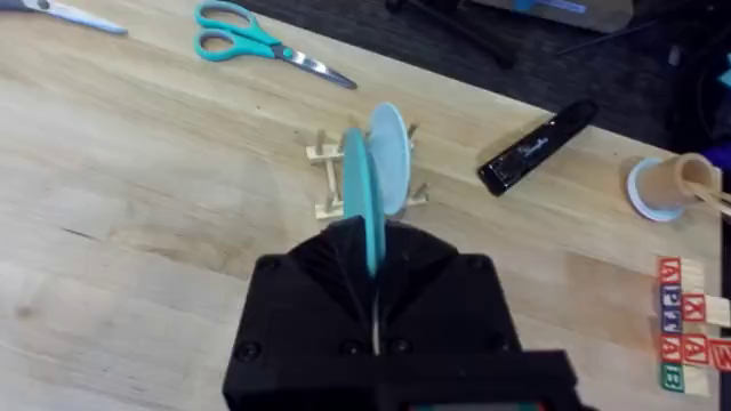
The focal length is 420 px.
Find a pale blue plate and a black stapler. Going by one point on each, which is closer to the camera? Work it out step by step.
Pale blue plate: pixel (392, 154), depth: about 40.6 cm
Black stapler: pixel (535, 145), depth: about 46.4 cm
Compare the depths: 40.6 < 46.4
Answer: pale blue plate
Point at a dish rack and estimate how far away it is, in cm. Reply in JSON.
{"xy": [332, 177], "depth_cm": 47.4}
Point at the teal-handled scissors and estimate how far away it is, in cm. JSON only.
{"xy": [257, 37], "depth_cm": 50.1}
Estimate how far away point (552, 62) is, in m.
1.67
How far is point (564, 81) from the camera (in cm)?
165.1
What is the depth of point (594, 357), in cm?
47.6
